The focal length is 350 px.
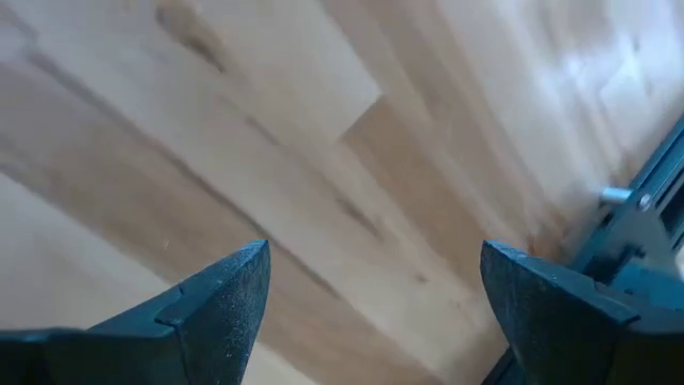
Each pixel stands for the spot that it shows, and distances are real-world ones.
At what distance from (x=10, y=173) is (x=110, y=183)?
0.097ft

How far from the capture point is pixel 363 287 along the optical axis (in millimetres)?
192

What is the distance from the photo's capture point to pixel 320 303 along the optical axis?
0.183 meters

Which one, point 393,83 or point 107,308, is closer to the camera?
point 107,308

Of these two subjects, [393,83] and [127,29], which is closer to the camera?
[127,29]

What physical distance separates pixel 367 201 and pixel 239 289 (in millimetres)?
108

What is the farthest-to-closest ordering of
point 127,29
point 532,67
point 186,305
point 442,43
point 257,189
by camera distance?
point 532,67 > point 442,43 > point 257,189 > point 127,29 > point 186,305

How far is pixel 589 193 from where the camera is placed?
260 millimetres

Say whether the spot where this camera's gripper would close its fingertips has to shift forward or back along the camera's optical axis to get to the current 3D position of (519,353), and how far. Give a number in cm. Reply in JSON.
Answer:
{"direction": "back", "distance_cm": 2.2}

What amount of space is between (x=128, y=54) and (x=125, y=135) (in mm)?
30

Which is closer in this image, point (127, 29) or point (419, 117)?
point (127, 29)

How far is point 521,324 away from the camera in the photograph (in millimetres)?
86

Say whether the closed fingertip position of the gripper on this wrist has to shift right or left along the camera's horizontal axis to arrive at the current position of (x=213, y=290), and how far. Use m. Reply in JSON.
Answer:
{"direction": "left", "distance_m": 0.038}

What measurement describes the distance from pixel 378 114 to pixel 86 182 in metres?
0.129

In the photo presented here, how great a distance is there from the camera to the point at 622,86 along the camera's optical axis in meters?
0.252

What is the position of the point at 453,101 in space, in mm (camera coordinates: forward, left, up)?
(193, -59, 52)

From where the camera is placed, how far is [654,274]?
0.712 ft

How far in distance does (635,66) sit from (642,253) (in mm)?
137

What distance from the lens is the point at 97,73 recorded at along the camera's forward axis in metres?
0.126

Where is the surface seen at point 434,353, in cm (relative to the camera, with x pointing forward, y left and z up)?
(22.5, -5.7, -10.3)

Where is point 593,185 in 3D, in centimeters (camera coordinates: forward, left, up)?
(26.0, -18.6, 0.6)

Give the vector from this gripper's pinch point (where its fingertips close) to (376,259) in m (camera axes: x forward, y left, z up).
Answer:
(0.083, -0.006, -0.017)

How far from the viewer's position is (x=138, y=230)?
141 mm

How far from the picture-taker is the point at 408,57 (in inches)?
6.96

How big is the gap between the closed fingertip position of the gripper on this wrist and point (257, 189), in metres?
0.074

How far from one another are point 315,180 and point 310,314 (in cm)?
7.1

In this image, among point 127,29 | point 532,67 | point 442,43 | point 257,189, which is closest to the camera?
point 127,29
